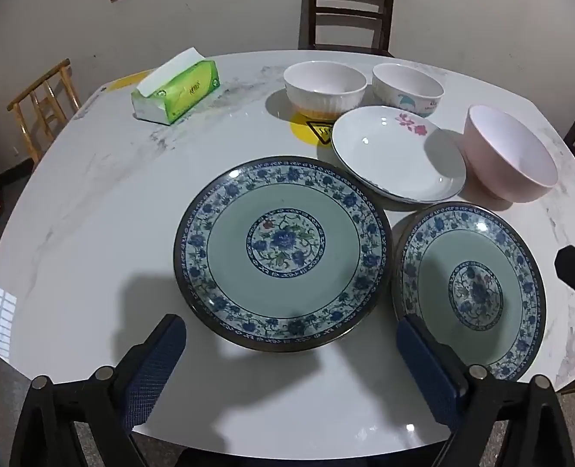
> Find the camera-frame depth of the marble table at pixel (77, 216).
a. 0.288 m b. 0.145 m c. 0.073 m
a
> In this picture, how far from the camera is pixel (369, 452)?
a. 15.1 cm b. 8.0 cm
a
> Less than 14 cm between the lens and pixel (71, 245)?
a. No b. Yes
a
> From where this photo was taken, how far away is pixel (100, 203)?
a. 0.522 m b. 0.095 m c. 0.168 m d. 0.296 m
d
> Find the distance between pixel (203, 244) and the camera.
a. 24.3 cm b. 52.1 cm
a
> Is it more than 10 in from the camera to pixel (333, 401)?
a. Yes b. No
b
